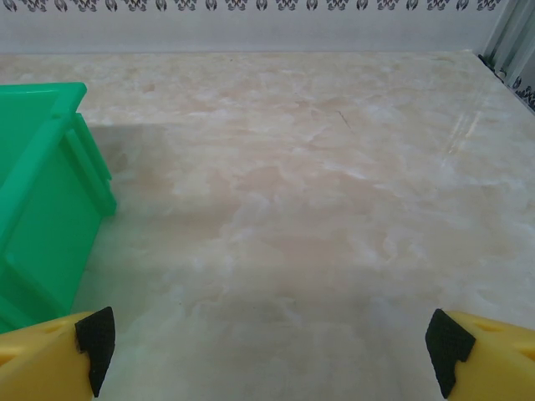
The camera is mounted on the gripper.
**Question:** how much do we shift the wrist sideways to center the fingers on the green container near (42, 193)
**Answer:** Estimate: 10.2cm to the left.

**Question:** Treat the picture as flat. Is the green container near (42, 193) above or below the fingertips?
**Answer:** The green container near (42, 193) appears above the fingertips in the picture.

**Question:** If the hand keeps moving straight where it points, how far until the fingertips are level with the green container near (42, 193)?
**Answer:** 6.6cm more.

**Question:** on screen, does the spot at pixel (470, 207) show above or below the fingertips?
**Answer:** The spot at pixel (470, 207) appears above the fingertips in the frame.

